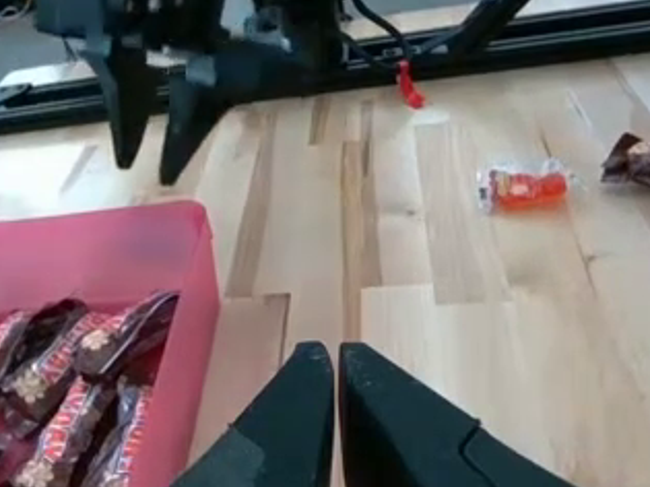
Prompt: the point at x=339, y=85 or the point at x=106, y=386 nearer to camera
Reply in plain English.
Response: The point at x=106, y=386, I think.

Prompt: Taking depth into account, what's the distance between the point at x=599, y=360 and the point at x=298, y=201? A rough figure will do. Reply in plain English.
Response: The distance is about 239 millimeters.

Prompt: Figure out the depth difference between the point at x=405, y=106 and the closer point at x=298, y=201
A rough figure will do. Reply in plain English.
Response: 96 millimeters.

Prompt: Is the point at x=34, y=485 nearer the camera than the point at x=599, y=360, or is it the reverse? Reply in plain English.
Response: The point at x=34, y=485 is closer.

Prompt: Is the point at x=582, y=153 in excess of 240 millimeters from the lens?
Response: Yes

